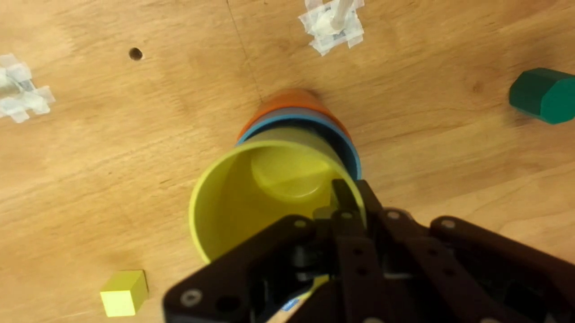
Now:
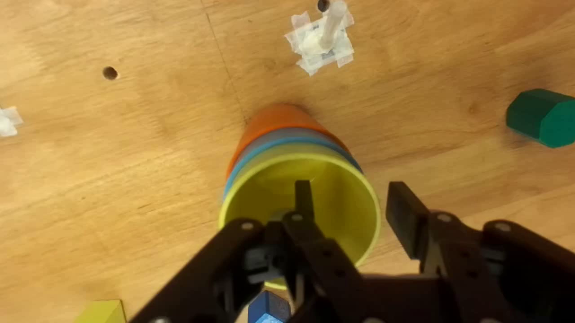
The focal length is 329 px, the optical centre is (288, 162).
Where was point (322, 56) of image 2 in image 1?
[334, 37]
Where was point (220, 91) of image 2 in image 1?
[238, 71]
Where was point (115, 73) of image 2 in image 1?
[140, 54]
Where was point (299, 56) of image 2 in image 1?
[312, 37]
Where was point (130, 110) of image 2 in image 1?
[154, 89]
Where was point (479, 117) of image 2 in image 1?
[483, 95]
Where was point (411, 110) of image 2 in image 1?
[417, 89]
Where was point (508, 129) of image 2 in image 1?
[511, 108]
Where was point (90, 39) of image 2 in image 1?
[118, 22]
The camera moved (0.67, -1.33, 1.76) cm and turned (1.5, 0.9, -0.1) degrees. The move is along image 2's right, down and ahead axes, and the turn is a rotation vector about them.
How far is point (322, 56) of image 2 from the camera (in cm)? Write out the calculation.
In image 1: (334, 37)
Lens distortion: small
With the camera's turn undone = (334, 37) rotated by (-1.5, -0.9, 0.1) degrees = (329, 47)
Disparity in y = 47 − 56 = -9 px, too small to triangulate
Estimated depth ≈ 24.9 cm
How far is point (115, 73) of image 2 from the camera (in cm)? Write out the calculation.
In image 1: (140, 54)
Lens distortion: small
With the camera's turn undone = (140, 54) rotated by (-1.5, -0.9, 0.1) degrees = (135, 62)
Disparity in x = 135 − 115 = 20 px
Pixels from centre = 135 − 288 = -153 px
Depth = (focal length × move right − pixels from centre × move ahead) ÷ disparity = (329 × 0.67 − (-153) × 1.76) ÷ 20 = (220.43 − (-269.28)) ÷ 20 = 489.71 ÷ 20 = 24.5 cm
